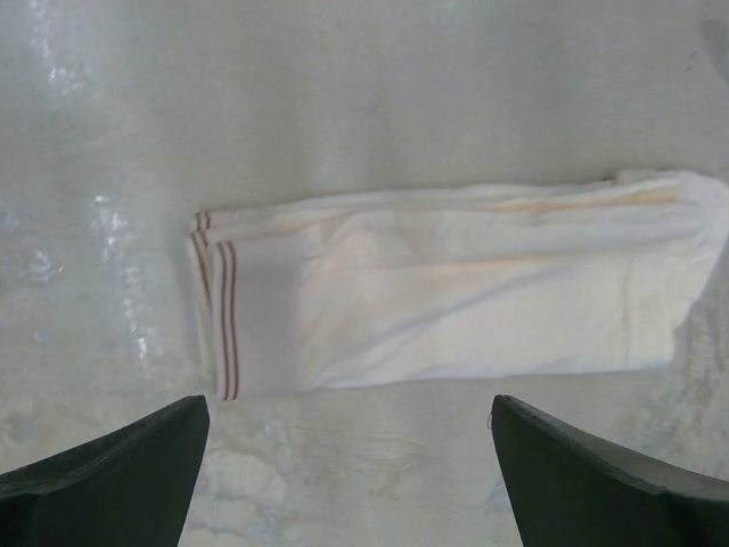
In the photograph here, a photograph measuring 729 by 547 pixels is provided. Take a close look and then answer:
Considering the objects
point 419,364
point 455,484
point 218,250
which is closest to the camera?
point 218,250

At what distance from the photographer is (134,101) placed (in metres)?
0.198

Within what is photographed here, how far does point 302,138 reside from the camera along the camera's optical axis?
211mm

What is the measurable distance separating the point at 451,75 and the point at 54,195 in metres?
0.175

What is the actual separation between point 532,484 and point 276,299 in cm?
12.2

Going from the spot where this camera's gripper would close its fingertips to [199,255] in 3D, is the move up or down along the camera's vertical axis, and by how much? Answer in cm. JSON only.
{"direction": "up", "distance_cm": 4.5}

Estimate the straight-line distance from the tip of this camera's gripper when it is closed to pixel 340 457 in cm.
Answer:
11.5

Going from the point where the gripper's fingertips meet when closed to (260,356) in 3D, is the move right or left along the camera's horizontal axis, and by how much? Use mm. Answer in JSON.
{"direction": "left", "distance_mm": 39}

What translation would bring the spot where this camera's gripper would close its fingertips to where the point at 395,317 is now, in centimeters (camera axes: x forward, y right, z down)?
(7.2, 1.8, -1.9)

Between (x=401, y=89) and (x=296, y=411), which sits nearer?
(x=401, y=89)

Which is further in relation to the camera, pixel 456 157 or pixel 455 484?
pixel 455 484

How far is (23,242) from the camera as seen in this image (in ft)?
0.660

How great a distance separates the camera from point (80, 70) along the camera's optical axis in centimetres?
19.2

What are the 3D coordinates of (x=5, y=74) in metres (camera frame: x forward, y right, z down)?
(0.188, -0.139, -0.077)

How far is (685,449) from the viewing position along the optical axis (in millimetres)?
283

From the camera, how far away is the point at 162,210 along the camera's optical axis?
0.208 metres

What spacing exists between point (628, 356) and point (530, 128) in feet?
0.431

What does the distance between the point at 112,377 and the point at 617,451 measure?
205 mm

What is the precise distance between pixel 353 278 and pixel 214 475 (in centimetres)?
12.2

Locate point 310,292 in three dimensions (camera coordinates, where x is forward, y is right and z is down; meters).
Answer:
(0.204, -0.022, 0.008)

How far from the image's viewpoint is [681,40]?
23.1cm

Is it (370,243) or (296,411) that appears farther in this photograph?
(296,411)

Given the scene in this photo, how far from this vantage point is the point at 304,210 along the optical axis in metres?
0.206

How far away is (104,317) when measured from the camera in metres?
0.213

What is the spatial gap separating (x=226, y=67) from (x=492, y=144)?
12.0 cm

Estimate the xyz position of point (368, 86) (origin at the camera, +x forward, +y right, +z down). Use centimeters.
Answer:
(21.2, 0.2, -8.0)

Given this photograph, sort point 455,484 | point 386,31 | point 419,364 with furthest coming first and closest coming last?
1. point 455,484
2. point 419,364
3. point 386,31
